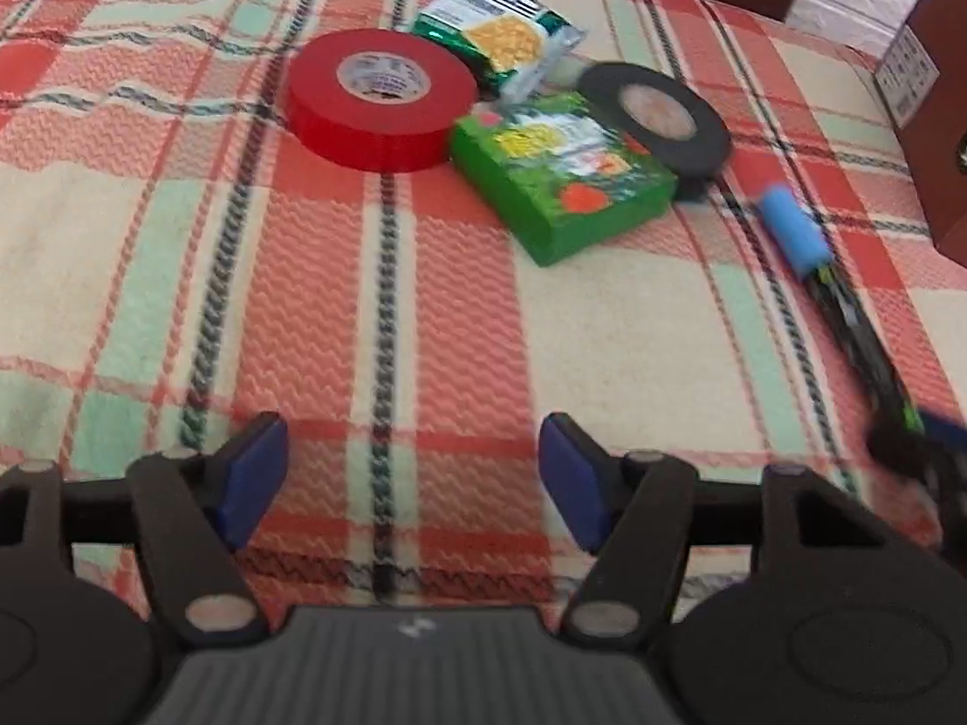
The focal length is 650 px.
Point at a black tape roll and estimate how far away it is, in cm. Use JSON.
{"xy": [639, 102], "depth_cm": 26.7}
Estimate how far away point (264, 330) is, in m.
0.181
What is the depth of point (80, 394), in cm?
15.7
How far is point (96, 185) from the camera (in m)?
0.206
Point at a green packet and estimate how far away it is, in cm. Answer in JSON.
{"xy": [508, 35], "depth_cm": 26.4}
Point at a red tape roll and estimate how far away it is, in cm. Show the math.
Position in the image: (373, 98)
Edges: (287, 82), (460, 117)
Size in pixels = √((460 - 287)² + (117 - 82)²) = 177 px
True size ≈ 6.6 cm
Depth = focal length × true size / size in pixels = 650 × 6.6 / 177 = 24.2 cm
